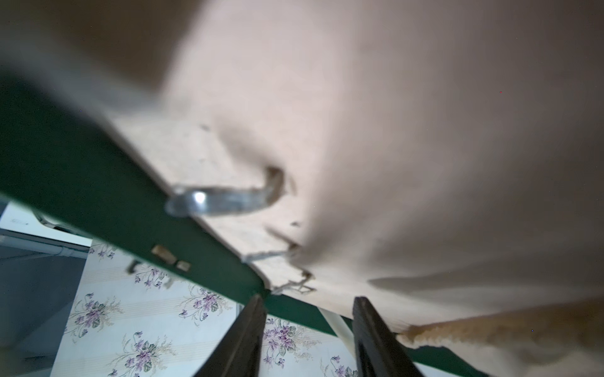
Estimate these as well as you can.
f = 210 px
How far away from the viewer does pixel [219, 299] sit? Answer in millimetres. 649 mm
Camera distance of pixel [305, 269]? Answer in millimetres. 99 mm
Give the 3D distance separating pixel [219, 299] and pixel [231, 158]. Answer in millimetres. 728 mm
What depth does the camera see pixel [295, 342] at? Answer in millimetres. 594 mm
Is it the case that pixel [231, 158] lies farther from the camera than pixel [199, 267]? no
